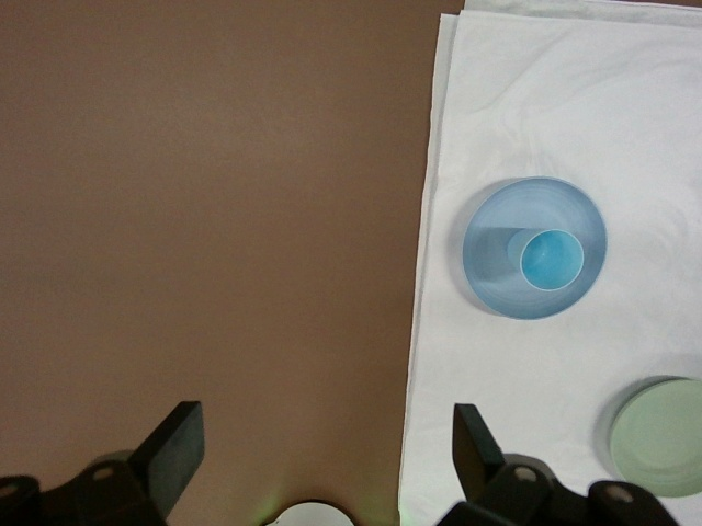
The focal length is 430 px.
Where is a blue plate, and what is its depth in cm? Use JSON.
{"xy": [534, 202], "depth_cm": 57.8}
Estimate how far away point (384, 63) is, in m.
0.550
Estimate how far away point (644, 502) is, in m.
0.093
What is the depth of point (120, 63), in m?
0.555
